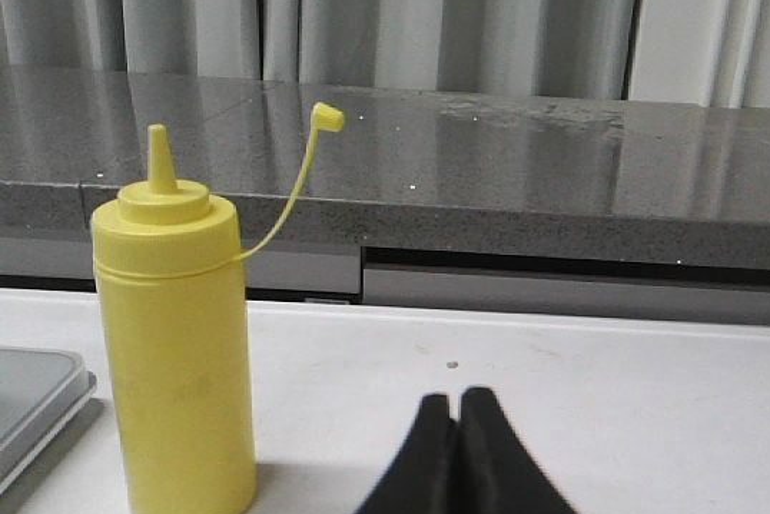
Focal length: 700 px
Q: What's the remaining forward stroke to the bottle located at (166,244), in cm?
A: approx. 17.8cm
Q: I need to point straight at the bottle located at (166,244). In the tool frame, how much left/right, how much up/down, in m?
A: 0.124m left, 0.029m down
